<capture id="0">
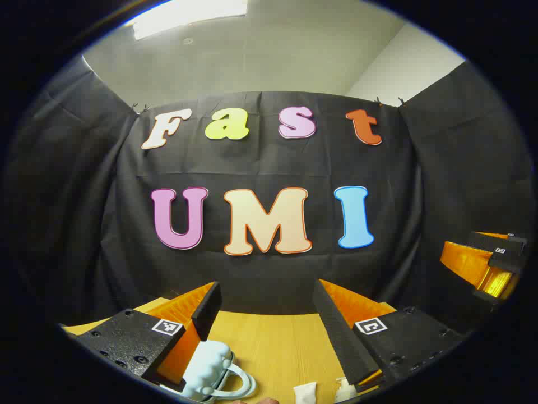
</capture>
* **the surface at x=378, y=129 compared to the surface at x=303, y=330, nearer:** The surface at x=303, y=330
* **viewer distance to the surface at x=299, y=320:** 0.618 m
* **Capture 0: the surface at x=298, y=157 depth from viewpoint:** 0.713 m
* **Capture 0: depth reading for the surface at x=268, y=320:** 0.598 m
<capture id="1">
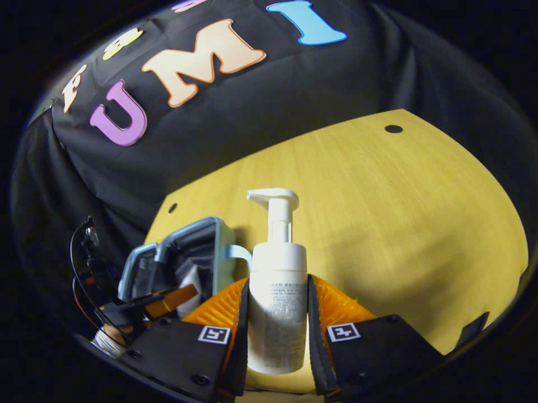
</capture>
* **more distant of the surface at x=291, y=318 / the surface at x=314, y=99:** The surface at x=314, y=99
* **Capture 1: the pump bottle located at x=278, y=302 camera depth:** 0.099 m
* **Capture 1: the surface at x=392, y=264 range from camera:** 0.204 m
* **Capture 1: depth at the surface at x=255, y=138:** 0.603 m
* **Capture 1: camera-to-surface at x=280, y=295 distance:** 0.102 m
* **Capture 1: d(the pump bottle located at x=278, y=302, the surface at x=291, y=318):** 0.017 m
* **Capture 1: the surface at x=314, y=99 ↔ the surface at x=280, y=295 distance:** 0.608 m
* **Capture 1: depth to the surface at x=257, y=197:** 0.160 m
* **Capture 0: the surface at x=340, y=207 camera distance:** 0.697 m
